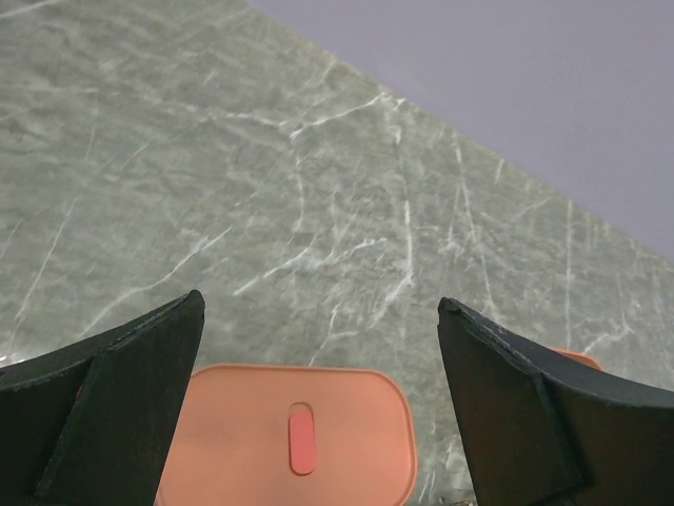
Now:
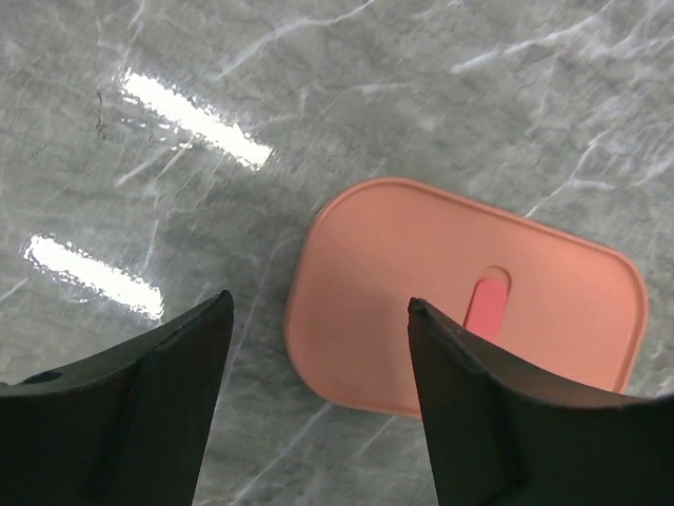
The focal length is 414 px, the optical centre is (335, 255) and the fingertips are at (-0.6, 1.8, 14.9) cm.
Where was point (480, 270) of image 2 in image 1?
[288, 408]
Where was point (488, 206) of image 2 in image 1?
[281, 365]
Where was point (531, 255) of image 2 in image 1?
[319, 388]
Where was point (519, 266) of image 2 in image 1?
[314, 397]
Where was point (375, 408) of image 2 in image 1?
out of view
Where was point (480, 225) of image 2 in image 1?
[279, 378]
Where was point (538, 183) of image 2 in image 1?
[310, 343]
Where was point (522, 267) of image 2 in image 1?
[316, 397]
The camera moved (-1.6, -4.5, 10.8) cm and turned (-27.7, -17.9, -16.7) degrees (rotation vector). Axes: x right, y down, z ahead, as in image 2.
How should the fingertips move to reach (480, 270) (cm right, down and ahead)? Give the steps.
Match in image 1: (288, 408)
Lens distortion: small
With the camera's turn undone = (288, 408) rotated by (27.7, 17.9, 16.7) degrees = (407, 202)
Disparity in x = 407 - 480 = -73 px
Pixels from centre = 407 - 335 = 72 px
Depth = (focal length × move right - pixels from centre × move ahead) / disparity = (414 × (-1.6) - 72 × 10.8) / (-73) = (-662.4 - 777.6) / (-73) = -1440 / (-73) = 19.7 cm
Right of the camera = (x - centre x) × depth / focal length = (480 - 335) × 19.7 / 414 = 6.9 cm
Down from the camera = (y - centre y) × depth / focal length = (270 - 255) × 19.7 / 414 = 0.7 cm
Offset = (right, down, depth) - fingertips = (6.9, 0.7, 19.7) - (-0.6, 1.8, 14.9) = (7.5, -1.1, 4.8) cm
Between the fingers? no
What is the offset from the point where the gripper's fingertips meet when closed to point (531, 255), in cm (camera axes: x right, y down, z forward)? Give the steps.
Match in image 1: (319, 388)
Lens distortion: small
With the camera's turn undone = (319, 388) rotated by (27.7, 17.9, 16.7) degrees = (442, 194)
Disparity in x = 442 - 531 = -89 px
Pixels from centre = 442 - 335 = 107 px
Depth = (focal length × move right - pixels from centre × move ahead) / disparity = (414 × (-1.6) - 107 × 10.8) / (-89) = (-662.4 - 1155.6) / (-89) = -1818 / (-89) = 20.4 cm
Right of the camera = (x - centre x) × depth / focal length = (531 - 335) × 20.4 / 414 = 9.7 cm
Down from the camera = (y - centre y) × depth / focal length = (255 - 255) × 20.4 / 414 = 0.0 cm
Offset = (right, down, depth) - fingertips = (9.7, 0.0, 20.4) - (-0.6, 1.8, 14.9) = (10.3, -1.8, 5.5) cm
Between the fingers? no
